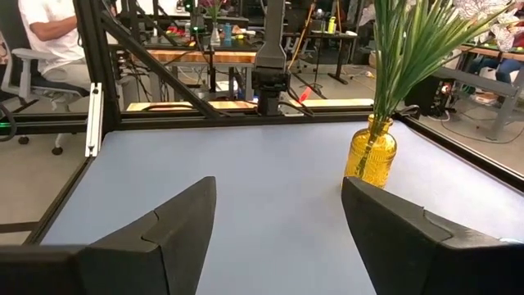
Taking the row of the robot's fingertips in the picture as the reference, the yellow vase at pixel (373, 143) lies above it.
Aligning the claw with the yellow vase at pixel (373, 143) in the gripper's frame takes 15cm right and 8cm down.
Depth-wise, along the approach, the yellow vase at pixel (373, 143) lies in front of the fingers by 27cm.
